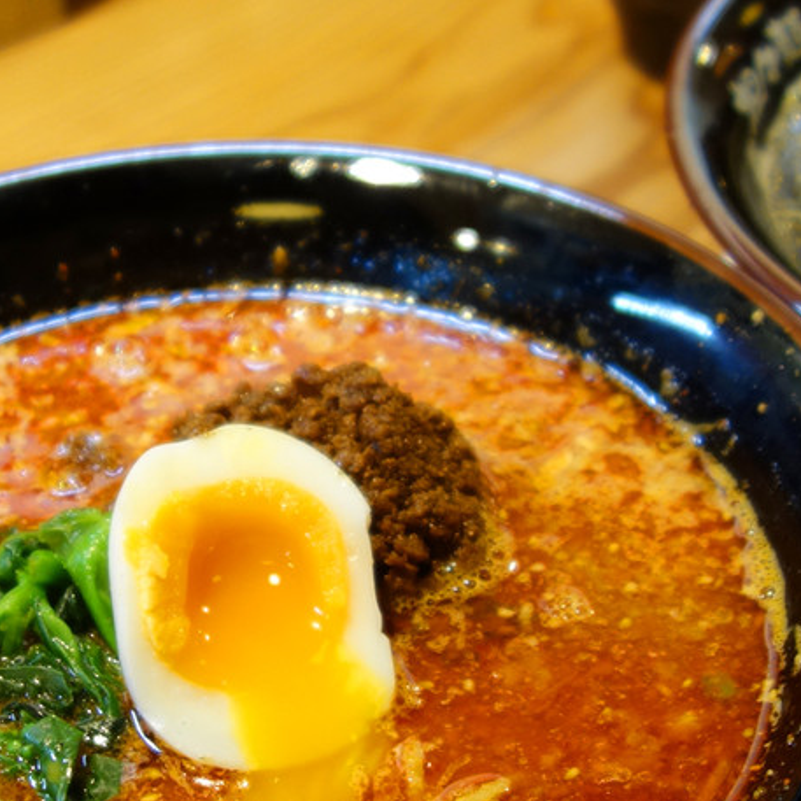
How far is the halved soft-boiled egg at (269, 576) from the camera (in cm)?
29.3
